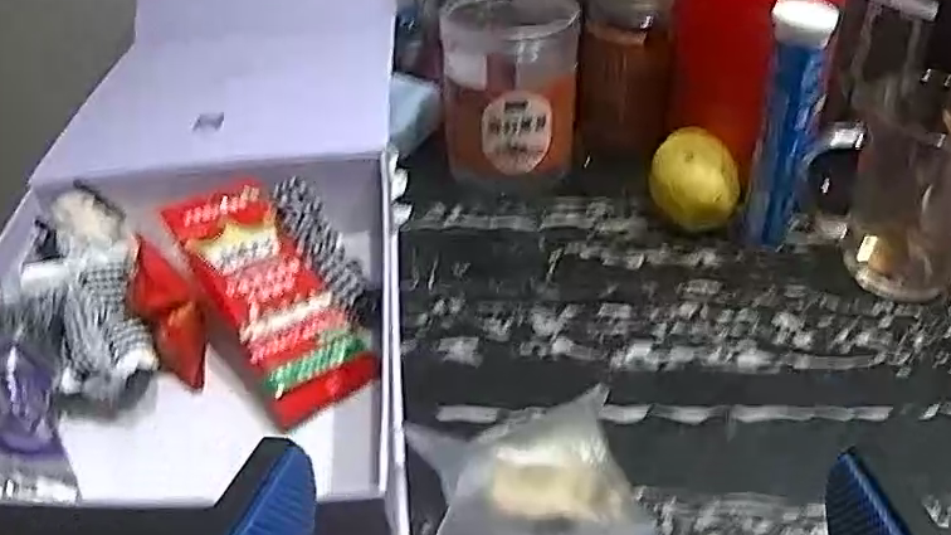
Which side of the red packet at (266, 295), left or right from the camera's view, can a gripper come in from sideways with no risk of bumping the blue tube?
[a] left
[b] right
[a]
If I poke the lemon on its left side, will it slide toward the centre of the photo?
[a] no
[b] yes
[a]
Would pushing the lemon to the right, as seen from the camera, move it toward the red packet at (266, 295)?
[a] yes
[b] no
[b]
